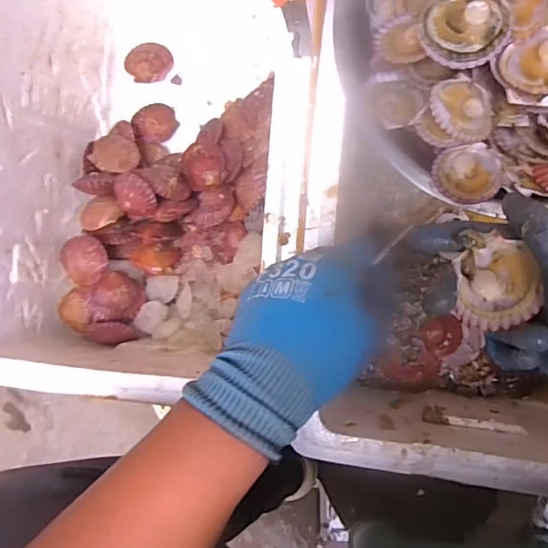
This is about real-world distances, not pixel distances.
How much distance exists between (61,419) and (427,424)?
0.634 meters

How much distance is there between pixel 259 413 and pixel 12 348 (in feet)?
1.581

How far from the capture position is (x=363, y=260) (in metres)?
0.350

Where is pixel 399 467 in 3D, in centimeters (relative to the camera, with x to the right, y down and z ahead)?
(13.0, 19.3, 53.2)

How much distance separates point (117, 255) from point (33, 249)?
10.4 centimetres

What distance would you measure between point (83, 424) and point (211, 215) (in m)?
0.410

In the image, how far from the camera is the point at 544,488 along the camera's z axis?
1.617 feet

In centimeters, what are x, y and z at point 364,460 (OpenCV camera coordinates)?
(9.8, 19.1, 55.0)

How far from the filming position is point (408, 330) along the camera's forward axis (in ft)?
2.289

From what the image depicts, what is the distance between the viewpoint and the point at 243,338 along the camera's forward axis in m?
0.330

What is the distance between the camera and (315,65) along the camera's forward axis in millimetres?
550

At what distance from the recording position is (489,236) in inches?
13.78

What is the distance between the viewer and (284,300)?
0.328 m

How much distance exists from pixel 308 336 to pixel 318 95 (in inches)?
12.78

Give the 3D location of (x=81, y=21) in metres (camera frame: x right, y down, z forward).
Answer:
(-0.258, -0.350, 0.766)

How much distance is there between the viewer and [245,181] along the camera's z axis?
0.757m

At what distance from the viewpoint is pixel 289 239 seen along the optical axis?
551 mm

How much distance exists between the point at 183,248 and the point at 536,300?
55.5cm

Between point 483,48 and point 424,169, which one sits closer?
point 483,48
